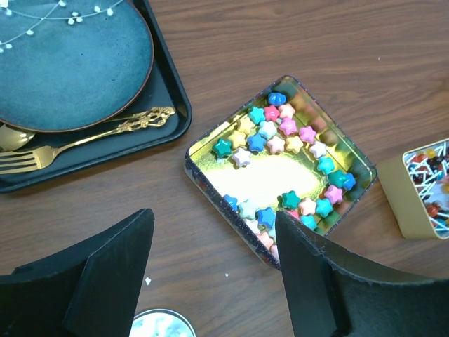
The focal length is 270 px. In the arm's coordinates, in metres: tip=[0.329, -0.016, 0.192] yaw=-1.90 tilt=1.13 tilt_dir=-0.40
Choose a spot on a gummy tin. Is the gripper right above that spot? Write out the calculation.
Gummy tin: at (275, 172)
Going straight down, the gripper lands at: (195, 234)
Error right in the picture ≈ 0.099 m
Error up in the picture ≈ 0.078 m
Picture right, in the arm's axes = (cos(yaw), sin(yaw)) = (cos(-1.90), sin(-1.90)) = (-0.323, -0.946)
Picture up, in the arm's axes = (-sin(yaw), cos(yaw)) = (0.946, -0.323)
Move = error right * picture right + error up * picture up = 0.099 * (-0.323, -0.946) + 0.078 * (0.946, -0.323) = (0.042, -0.119) m
Goal = tip + move = (0.329, -0.016) + (0.042, -0.119) = (0.371, -0.135) m
Length of the move = sqrt(0.042^2 + (-0.119)^2) = 0.126 m
Lined up (within 0.02 m)? 0.126 >= 0.02, so no
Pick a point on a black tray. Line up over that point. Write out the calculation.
Black tray: at (164, 90)
Going straight down, the gripper lands at: (195, 234)
Error right in the picture ≈ -0.047 m
Error up in the picture ≈ 0.180 m
Picture right, in the arm's axes = (cos(yaw), sin(yaw)) = (cos(-1.90), sin(-1.90)) = (-0.323, -0.946)
Picture up, in the arm's axes = (-sin(yaw), cos(yaw)) = (0.946, -0.323)
Move = error right * picture right + error up * picture up = -0.047 * (-0.323, -0.946) + 0.180 * (0.946, -0.323) = (0.185, -0.014) m
Goal = tip + move = (0.329, -0.016) + (0.185, -0.014) = (0.514, -0.030) m
Length of the move = sqrt(0.185^2 + (-0.014)^2) = 0.186 m
Lined up already (within 0.02 m)? 0.186 >= 0.02, so no
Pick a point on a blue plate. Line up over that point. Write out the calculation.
Blue plate: at (77, 56)
Going straight down, the gripper lands at: (195, 234)
Error right in the picture ≈ -0.154 m
Error up in the picture ≈ 0.210 m
Picture right, in the arm's axes = (cos(yaw), sin(yaw)) = (cos(-1.90), sin(-1.90)) = (-0.323, -0.946)
Picture up, in the arm's axes = (-sin(yaw), cos(yaw)) = (0.946, -0.323)
Move = error right * picture right + error up * picture up = -0.154 * (-0.323, -0.946) + 0.210 * (0.946, -0.323) = (0.248, 0.078) m
Goal = tip + move = (0.329, -0.016) + (0.248, 0.078) = (0.577, 0.062) m
Length of the move = sqrt(0.248^2 + 0.078^2) = 0.260 m
Lined up already (within 0.02 m)? 0.260 >= 0.02, so no
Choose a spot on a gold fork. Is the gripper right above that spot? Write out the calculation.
Gold fork: at (35, 159)
Going straight down, the gripper lands at: (195, 234)
Error right in the picture ≈ -0.181 m
Error up in the picture ≈ 0.077 m
Picture right, in the arm's axes = (cos(yaw), sin(yaw)) = (cos(-1.90), sin(-1.90)) = (-0.323, -0.946)
Picture up, in the arm's axes = (-sin(yaw), cos(yaw)) = (0.946, -0.323)
Move = error right * picture right + error up * picture up = -0.181 * (-0.323, -0.946) + 0.077 * (0.946, -0.323) = (0.131, 0.146) m
Goal = tip + move = (0.329, -0.016) + (0.131, 0.146) = (0.460, 0.130) m
Length of the move = sqrt(0.131^2 + 0.146^2) = 0.196 m
Lined up (within 0.02 m)? 0.196 >= 0.02, so no
